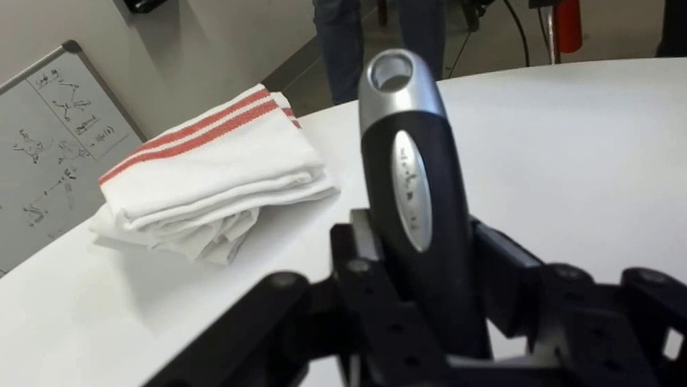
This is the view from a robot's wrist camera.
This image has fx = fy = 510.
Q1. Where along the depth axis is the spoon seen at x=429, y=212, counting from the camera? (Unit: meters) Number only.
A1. 0.147

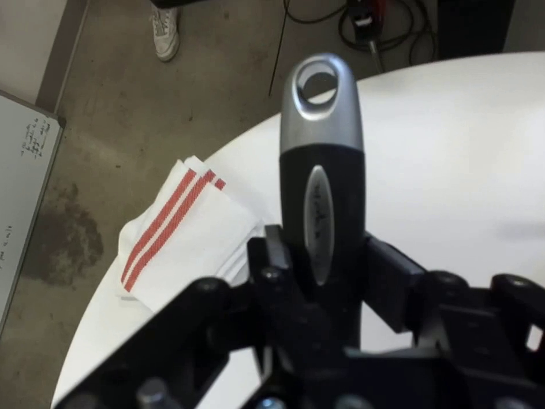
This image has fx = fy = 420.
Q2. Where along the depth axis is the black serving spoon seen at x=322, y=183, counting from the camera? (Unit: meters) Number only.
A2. 0.145

